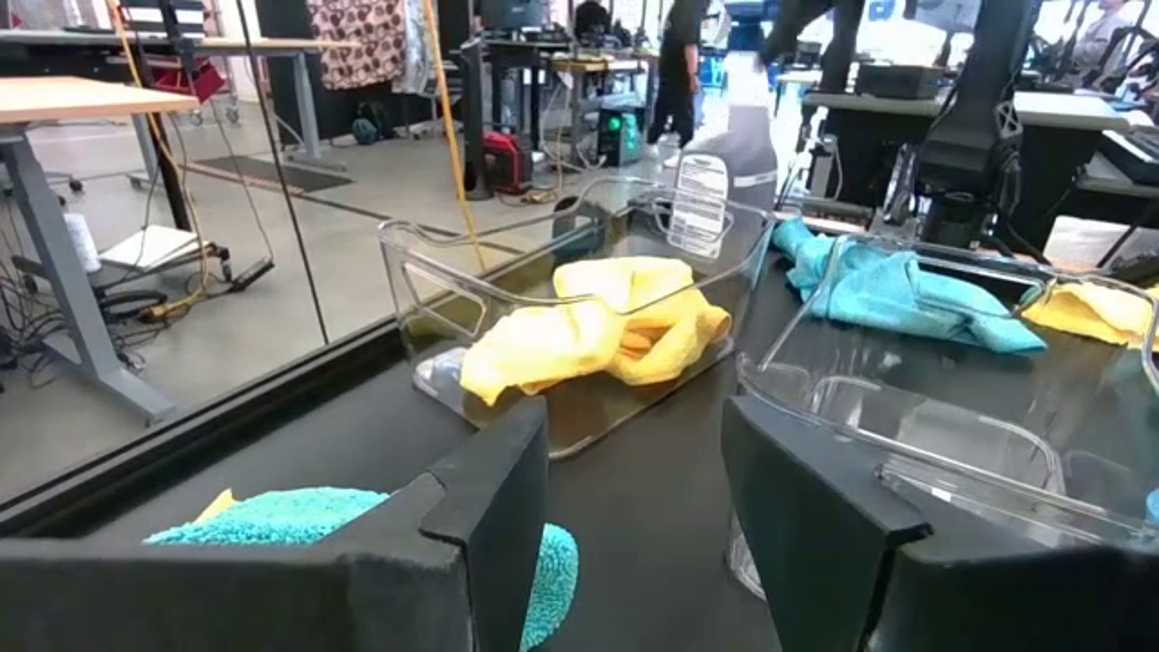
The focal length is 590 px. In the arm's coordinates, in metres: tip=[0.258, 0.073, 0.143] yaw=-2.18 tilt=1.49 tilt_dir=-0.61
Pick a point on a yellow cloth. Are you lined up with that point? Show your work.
Yellow cloth: pixel (634, 332)
Where the gripper would land if it went straight down: below the image
Error right in the image ~ 0.028 m
Error up in the image ~ 0.272 m
Image right, in the arm's axes = (cos(yaw), sin(yaw)) = (cos(-2.18), sin(-2.18)) = (-0.572, -0.820)
Image up, in the arm's axes = (-sin(yaw), cos(yaw)) = (0.820, -0.572)
Move = error right * image right + error up * image up = 0.028 * (-0.572, -0.820) + 0.272 * (0.820, -0.572) = (0.207, -0.179) m
New position = tip + move = (0.258, 0.073) + (0.207, -0.179) = (0.465, -0.106) m
Length of the move = sqrt(0.207**2 + (-0.179)**2) = 0.274 m
Lined up (within 0.02 m)? 0.274 >= 0.02, so no
